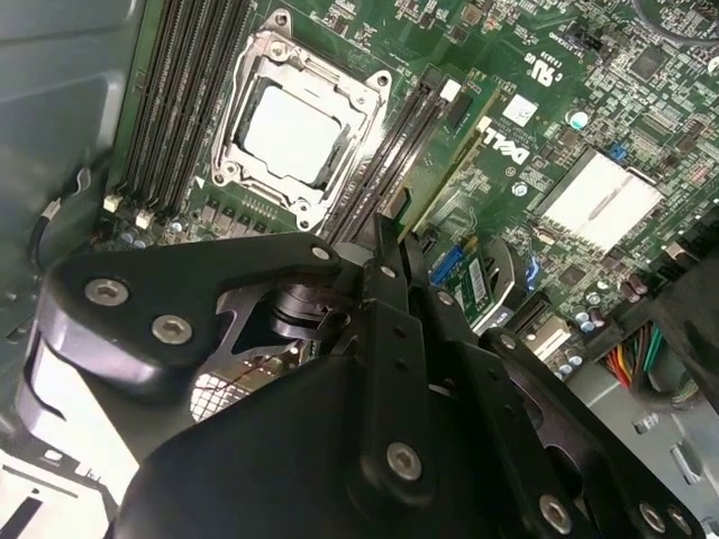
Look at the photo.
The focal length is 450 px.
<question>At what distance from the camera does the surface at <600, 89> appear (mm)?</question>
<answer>211</answer>
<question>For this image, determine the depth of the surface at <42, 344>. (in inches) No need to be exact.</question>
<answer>3</answer>
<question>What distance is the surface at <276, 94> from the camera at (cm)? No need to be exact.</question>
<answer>22</answer>
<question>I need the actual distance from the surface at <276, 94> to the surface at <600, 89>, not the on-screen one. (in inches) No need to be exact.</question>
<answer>6</answer>
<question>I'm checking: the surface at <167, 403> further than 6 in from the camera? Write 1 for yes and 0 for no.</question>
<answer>0</answer>
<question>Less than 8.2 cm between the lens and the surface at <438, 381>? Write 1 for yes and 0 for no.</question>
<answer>0</answer>
